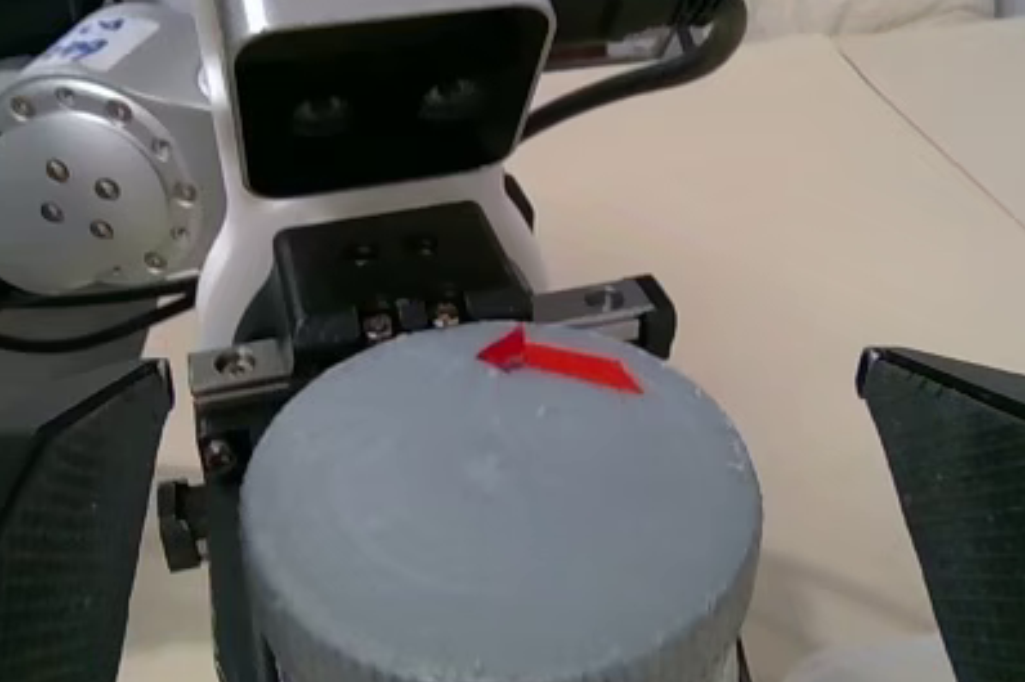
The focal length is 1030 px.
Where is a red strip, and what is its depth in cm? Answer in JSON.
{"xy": [513, 353], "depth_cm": 10.4}
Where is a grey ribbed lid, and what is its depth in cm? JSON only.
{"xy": [500, 564], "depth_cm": 8.2}
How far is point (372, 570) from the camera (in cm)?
8.3
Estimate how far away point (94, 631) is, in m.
0.079
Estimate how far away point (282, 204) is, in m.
0.164
